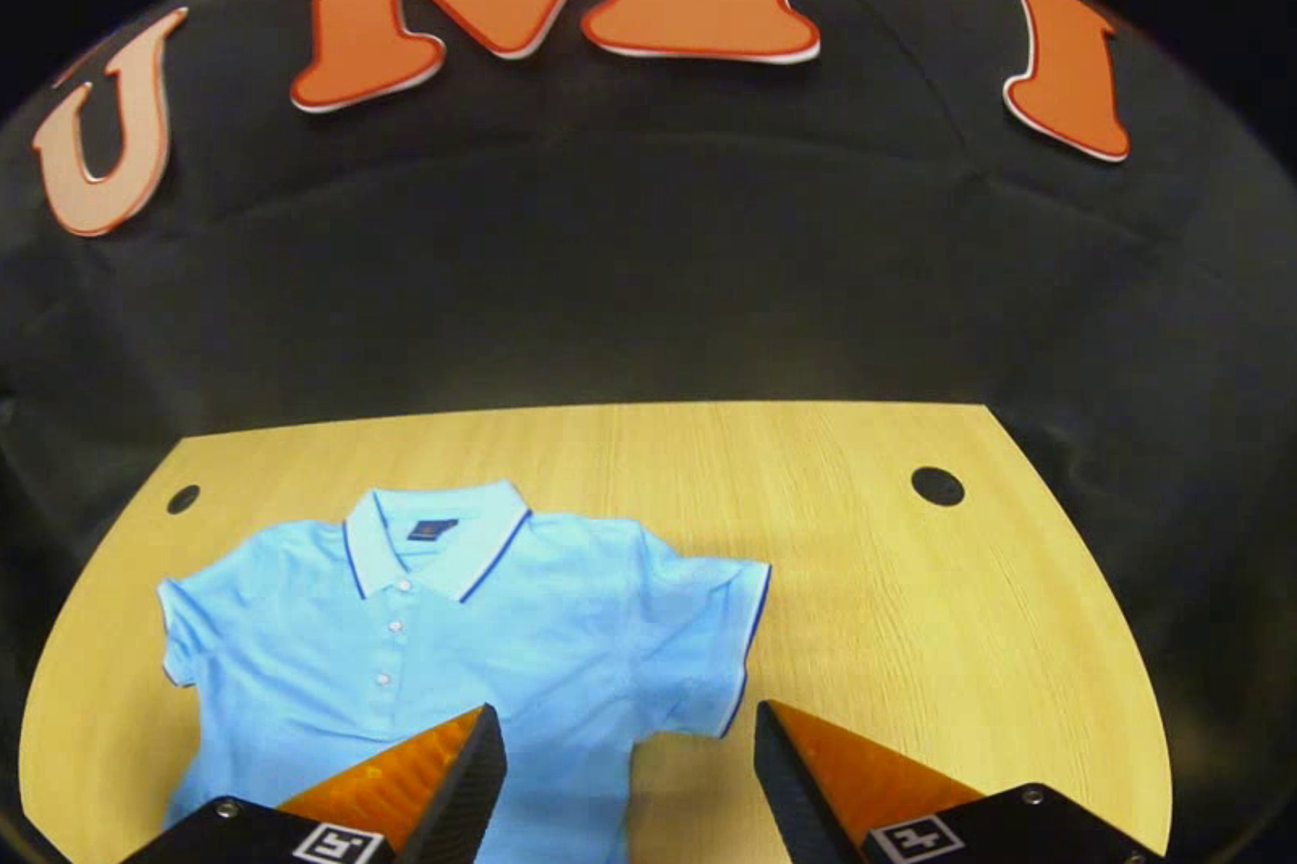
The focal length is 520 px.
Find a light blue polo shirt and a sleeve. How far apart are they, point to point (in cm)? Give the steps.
Light blue polo shirt: at (416, 612), depth ≈ 34.7 cm
Sleeve: at (697, 607), depth ≈ 33.7 cm
Gap in the image plane ≈ 19.9 cm
Depth gap = 34.7 - 33.7 = 1.0 cm
Total distance = √(gap in the image plane² + depth gap²) = √(19.9² + 1.0²) = 19.9 cm
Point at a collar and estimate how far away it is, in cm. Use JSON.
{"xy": [460, 567], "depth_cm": 37.1}
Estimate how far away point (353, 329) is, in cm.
43.4
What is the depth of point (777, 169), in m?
0.294
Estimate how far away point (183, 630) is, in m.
0.321
